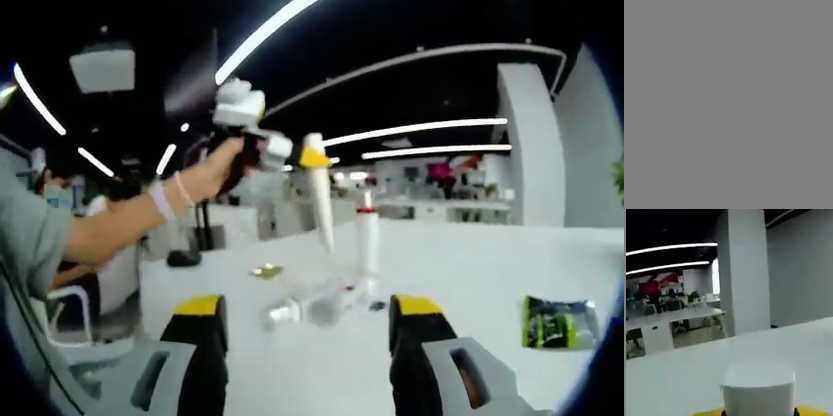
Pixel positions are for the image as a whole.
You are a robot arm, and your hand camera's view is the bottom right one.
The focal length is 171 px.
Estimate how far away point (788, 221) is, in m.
3.057
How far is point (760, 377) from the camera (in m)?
0.095
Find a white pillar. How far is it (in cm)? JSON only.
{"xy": [743, 269], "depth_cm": 295.4}
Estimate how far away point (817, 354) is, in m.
0.710
